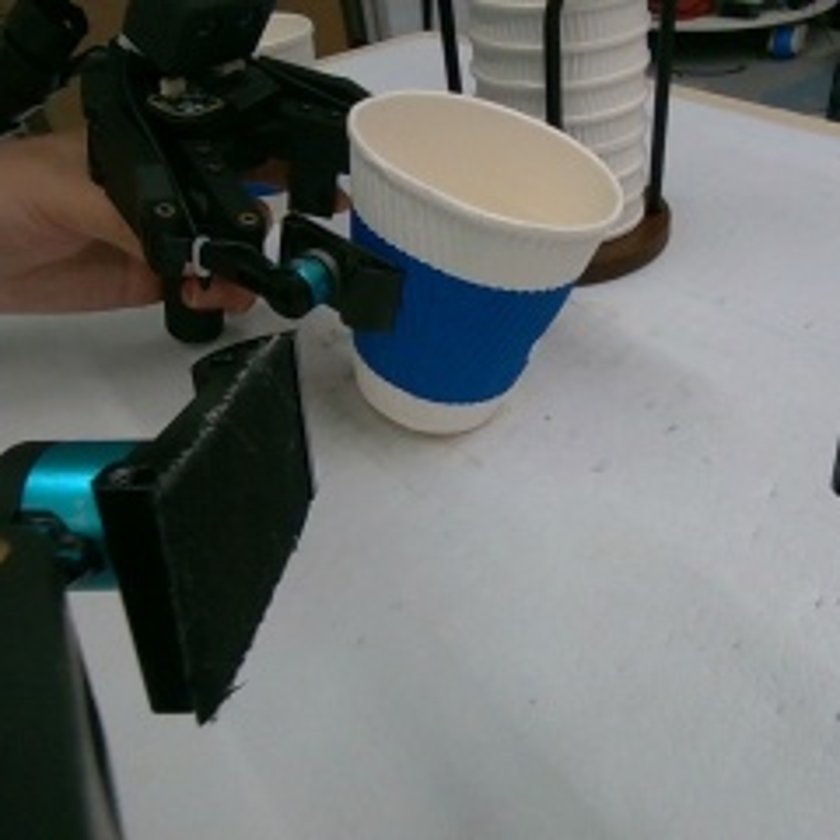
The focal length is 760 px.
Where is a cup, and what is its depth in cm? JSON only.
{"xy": [474, 169], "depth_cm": 25.4}
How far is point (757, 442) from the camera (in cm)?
25.9
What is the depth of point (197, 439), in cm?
7.8
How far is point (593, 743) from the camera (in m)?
0.184
